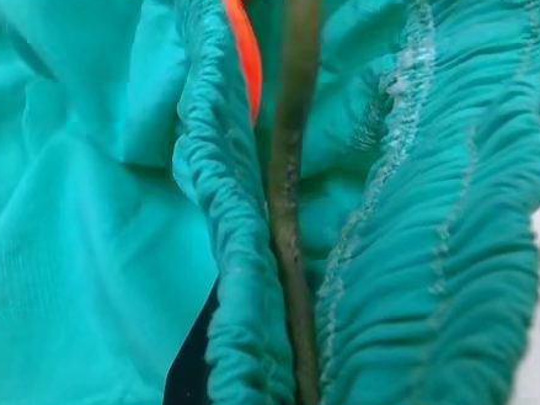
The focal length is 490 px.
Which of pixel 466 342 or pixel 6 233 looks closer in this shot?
pixel 466 342

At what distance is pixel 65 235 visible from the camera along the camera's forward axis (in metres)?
0.12

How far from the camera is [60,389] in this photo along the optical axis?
0.11 meters

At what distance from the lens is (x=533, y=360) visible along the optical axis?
0.571 ft

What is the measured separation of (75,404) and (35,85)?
0.08 meters

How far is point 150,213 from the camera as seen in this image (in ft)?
0.37

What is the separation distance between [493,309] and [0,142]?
0.12 m

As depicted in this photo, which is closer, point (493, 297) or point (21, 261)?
point (493, 297)

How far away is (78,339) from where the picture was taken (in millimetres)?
110

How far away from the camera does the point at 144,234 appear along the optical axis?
110 mm

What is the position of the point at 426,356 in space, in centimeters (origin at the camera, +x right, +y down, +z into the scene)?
(2.5, 2.4, 7.9)

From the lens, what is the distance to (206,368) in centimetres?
6.4

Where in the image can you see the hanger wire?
(293,147)

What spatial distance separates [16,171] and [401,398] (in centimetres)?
10.8

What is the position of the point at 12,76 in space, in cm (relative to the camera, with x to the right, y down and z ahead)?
(-7.2, -3.5, 13.0)

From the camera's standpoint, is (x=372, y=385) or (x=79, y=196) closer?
(x=372, y=385)

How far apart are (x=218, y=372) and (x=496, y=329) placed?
0.146 ft

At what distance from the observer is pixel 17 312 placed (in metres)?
0.11
